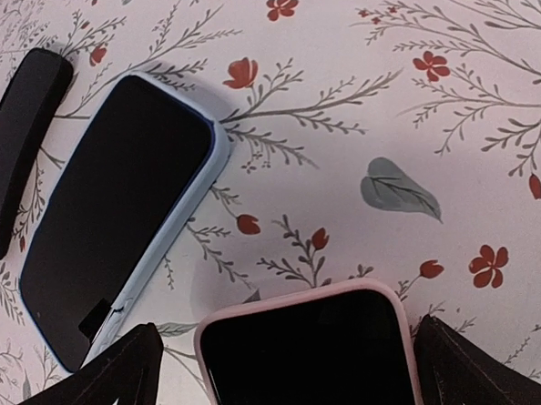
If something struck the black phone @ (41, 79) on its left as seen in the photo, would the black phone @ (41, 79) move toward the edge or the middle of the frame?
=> the middle
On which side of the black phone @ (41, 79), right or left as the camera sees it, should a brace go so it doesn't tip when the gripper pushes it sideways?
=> left
